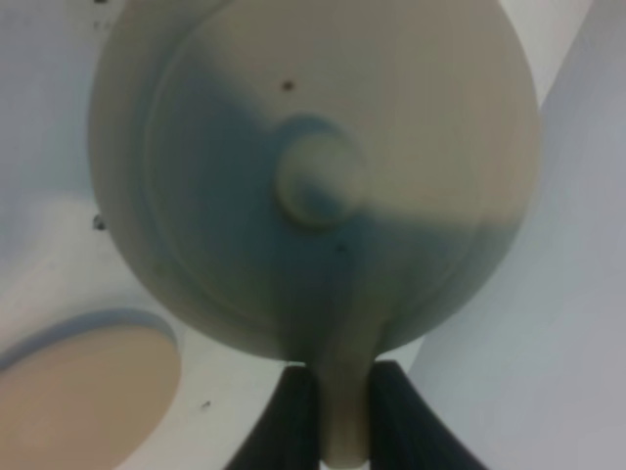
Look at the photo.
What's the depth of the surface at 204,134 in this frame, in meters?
0.153

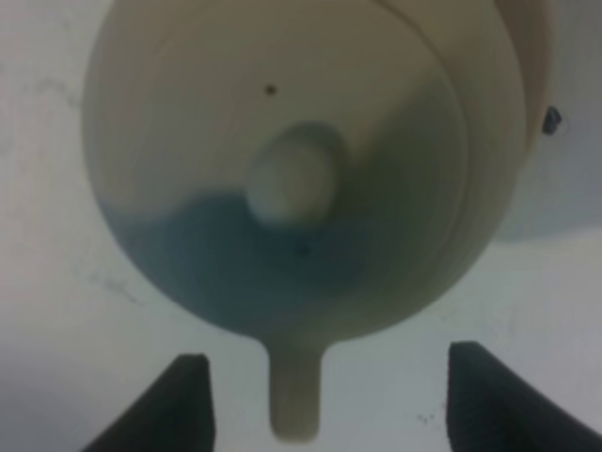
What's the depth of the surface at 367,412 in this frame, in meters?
0.206

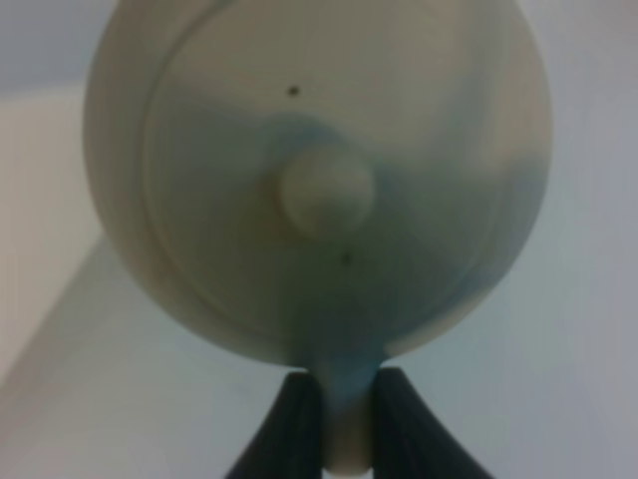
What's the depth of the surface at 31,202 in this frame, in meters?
0.267

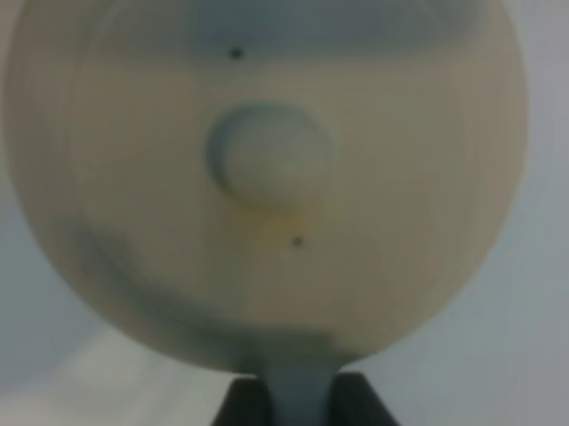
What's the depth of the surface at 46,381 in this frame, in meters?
0.219

